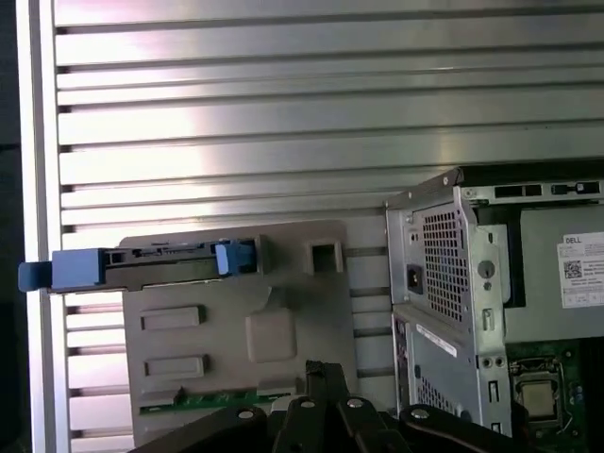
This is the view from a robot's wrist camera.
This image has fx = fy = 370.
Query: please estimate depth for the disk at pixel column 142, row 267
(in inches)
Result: About 8.3 in.
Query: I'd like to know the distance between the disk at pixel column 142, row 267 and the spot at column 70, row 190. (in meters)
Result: 0.220 m
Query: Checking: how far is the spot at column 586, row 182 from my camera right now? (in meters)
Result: Maybe 0.206 m.
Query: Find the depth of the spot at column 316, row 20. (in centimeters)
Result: It's roughly 37.6 cm from the lens.
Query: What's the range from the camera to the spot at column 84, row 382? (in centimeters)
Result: Maybe 35.7 cm.
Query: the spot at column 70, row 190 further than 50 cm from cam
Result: no
